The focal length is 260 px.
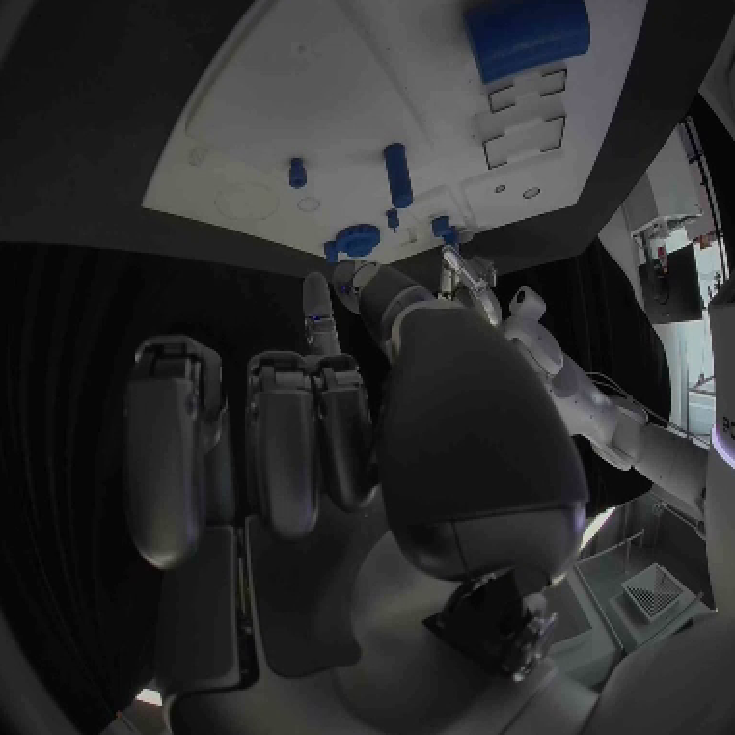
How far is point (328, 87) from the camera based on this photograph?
105 millimetres

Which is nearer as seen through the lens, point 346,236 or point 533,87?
point 533,87

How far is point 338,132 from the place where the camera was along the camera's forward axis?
0.14 m

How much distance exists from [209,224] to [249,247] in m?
0.08

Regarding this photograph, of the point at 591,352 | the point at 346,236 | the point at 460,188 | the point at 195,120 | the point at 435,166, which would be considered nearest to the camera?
the point at 195,120

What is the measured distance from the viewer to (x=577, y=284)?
3.479 feet

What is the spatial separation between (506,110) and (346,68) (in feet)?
0.37

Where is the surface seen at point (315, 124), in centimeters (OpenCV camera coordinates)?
(-3.4, -12.0, 12.9)

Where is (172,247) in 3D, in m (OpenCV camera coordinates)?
(-0.250, -0.114, 0.259)

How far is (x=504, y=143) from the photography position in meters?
0.15

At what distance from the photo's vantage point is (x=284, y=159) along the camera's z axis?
0.500 feet

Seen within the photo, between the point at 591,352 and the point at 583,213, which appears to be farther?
the point at 591,352

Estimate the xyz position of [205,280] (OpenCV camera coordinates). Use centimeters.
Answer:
(-48.3, -19.4, 66.1)

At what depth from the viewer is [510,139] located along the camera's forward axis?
0.476ft

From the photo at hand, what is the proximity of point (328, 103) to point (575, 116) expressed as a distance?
202 mm

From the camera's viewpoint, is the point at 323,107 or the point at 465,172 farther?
the point at 465,172

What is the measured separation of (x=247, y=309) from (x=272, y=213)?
60.0 centimetres

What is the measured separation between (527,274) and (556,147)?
112.0 centimetres

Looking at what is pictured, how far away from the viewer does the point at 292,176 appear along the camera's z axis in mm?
155

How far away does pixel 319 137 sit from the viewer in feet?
0.46

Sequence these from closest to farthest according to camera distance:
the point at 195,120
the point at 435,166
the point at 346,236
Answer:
1. the point at 195,120
2. the point at 435,166
3. the point at 346,236

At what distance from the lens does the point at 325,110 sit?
12.0 centimetres

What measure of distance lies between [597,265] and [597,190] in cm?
127.7
